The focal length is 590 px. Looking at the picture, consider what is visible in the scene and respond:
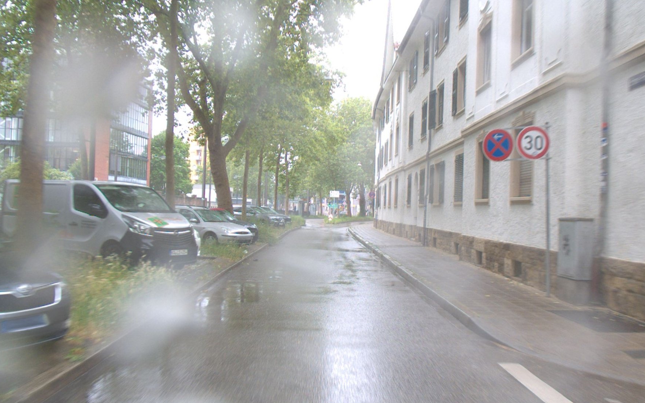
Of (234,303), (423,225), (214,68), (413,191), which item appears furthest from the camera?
(413,191)

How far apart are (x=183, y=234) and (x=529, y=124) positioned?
796 centimetres

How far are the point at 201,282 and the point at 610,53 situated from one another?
8029 mm

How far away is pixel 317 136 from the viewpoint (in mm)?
47270

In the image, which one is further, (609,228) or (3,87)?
(3,87)

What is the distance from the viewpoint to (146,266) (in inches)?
365

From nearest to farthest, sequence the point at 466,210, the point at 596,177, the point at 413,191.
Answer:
the point at 596,177
the point at 466,210
the point at 413,191

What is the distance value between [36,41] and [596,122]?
923 centimetres

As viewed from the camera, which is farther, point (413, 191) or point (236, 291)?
point (413, 191)

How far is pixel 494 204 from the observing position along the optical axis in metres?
15.0

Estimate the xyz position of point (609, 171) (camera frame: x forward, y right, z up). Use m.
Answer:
(9.55, 4.66, 0.46)

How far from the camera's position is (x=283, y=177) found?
6440 centimetres

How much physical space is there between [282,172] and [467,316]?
47.6m

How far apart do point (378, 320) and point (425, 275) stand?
5.32 meters

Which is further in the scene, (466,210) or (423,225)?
(423,225)

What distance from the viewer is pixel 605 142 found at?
10068 millimetres

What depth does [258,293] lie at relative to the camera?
10.3m

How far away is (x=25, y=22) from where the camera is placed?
9.14 meters

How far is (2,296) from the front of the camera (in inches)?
208

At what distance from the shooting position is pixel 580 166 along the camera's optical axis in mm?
10494

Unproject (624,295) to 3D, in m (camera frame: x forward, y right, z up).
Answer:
(8.82, 4.54, -1.35)

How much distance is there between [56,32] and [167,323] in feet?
15.8

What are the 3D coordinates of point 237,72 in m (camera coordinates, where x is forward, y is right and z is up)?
(28.75, -4.08, 5.93)
